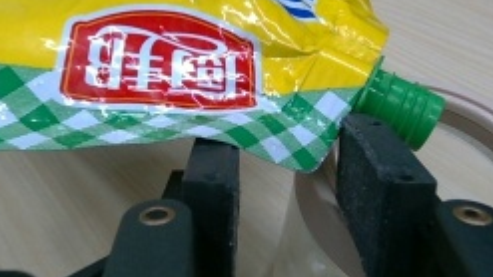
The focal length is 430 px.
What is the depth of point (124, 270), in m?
0.059
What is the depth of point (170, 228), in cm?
6.8
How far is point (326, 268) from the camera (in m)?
0.124
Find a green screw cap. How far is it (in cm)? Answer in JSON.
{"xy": [396, 100], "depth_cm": 10.2}
